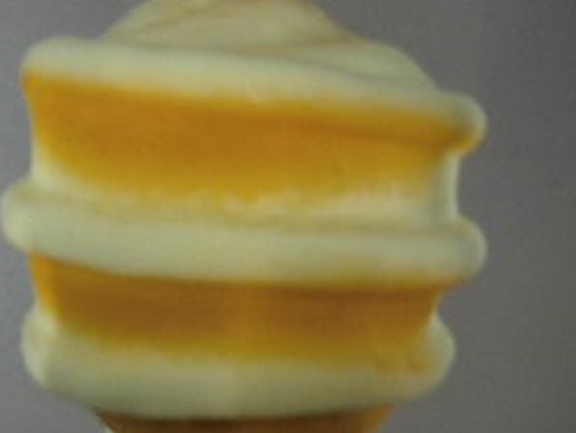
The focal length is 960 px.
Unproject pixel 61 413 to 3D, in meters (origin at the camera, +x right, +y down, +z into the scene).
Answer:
(-0.103, 0.090, 0.439)

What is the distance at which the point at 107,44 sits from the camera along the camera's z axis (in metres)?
0.11

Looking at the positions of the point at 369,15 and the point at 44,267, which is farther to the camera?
the point at 369,15

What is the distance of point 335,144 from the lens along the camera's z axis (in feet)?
0.35

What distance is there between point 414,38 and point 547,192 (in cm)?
8.8

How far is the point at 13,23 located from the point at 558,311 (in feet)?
0.86

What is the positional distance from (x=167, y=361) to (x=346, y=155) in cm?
3.0

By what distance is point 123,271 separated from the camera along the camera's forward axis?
0.345 feet

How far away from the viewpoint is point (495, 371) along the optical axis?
0.45 metres

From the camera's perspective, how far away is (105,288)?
106mm

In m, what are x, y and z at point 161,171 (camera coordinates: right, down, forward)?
(-0.014, -0.005, 0.106)

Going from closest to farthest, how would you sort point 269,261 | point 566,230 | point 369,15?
point 269,261
point 369,15
point 566,230

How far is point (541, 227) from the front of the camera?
426mm

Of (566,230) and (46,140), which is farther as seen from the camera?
(566,230)

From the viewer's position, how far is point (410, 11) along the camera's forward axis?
1.273ft

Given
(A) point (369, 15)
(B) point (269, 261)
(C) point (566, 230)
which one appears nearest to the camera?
(B) point (269, 261)

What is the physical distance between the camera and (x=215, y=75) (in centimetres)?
10.2

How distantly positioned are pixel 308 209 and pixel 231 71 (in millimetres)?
18

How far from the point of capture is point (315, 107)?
0.340ft

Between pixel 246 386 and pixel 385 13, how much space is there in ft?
0.99

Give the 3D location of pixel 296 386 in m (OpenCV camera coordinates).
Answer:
(0.001, 0.018, 0.108)
